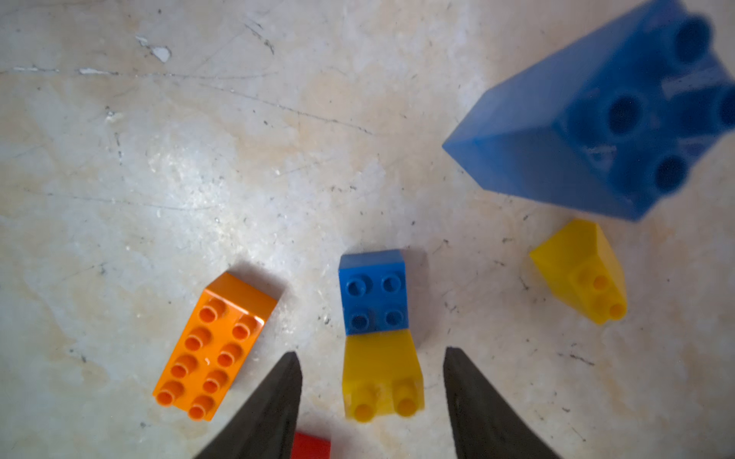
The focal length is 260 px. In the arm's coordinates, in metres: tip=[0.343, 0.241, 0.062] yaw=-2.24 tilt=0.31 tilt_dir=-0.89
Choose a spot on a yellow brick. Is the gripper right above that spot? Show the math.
Yellow brick: at (379, 373)
Where the gripper would land: (367, 333)
Gap right in the image ≈ 0.004 m
Gap up in the image ≈ -0.006 m
Image right, in the arm's axes = (cos(yaw), sin(yaw)) = (cos(-2.24), sin(-2.24)) = (-0.620, -0.784)
Image up, in the arm's axes = (-sin(yaw), cos(yaw)) = (0.784, -0.620)
Move = gap right * image right + gap up * image up = 0.004 * (-0.620, -0.784) + (-0.006) * (0.784, -0.620) = (-0.007, 0.001) m
Goal = tip + move = (0.343, 0.241) + (-0.007, 0.001) = (0.336, 0.242) m
Distance to move = sqrt((-0.007)^2 + 0.001^2) = 0.007 m
Lined up (within 0.02 m)? 0.007 < 0.02, so yes
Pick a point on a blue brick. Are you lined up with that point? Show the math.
Blue brick: at (373, 296)
Where the gripper would land: (367, 333)
Gap right in the image ≈ 0.002 m
Gap up in the image ≈ 0.015 m
Image right, in the arm's axes = (cos(yaw), sin(yaw)) = (cos(-2.24), sin(-2.24)) = (-0.620, -0.784)
Image up, in the arm's axes = (-sin(yaw), cos(yaw)) = (0.784, -0.620)
Move = gap right * image right + gap up * image up = 0.002 * (-0.620, -0.784) + 0.015 * (0.784, -0.620) = (0.011, -0.011) m
Goal = tip + move = (0.343, 0.241) + (0.011, -0.011) = (0.354, 0.230) m
Distance to move = sqrt(0.011^2 + (-0.011)^2) = 0.016 m
Lined up (within 0.02 m)? 0.016 < 0.02, so yes
